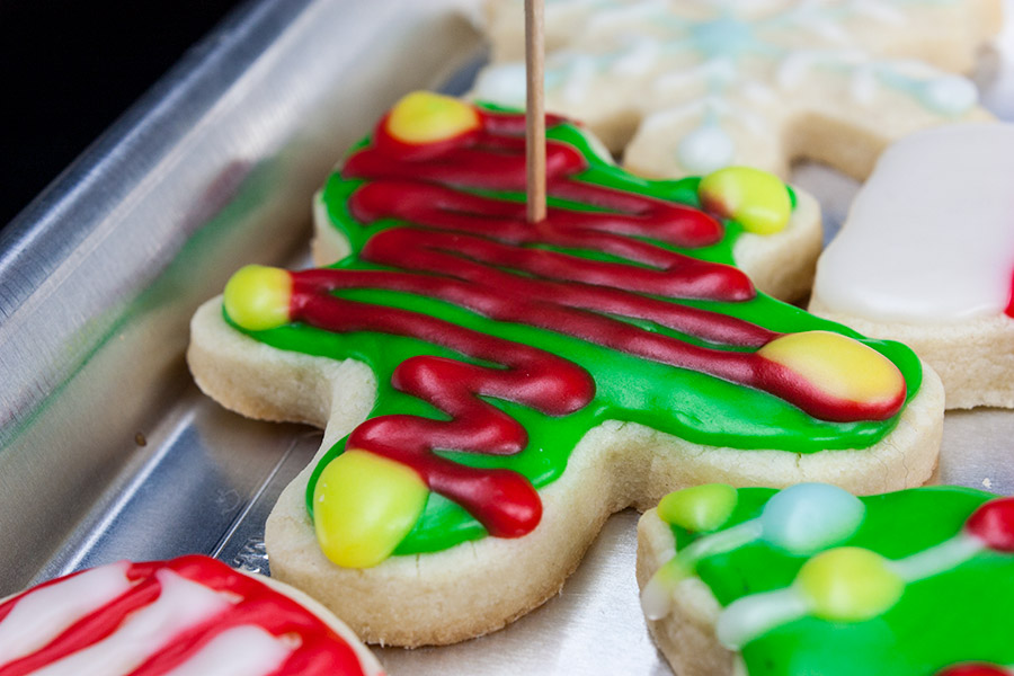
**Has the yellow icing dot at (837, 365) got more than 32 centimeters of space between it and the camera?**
Nope

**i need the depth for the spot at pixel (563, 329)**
Roughly 19.3 centimeters.

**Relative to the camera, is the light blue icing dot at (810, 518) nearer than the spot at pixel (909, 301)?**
Yep

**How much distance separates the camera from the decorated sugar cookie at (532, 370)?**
The depth is 18.7 centimeters.

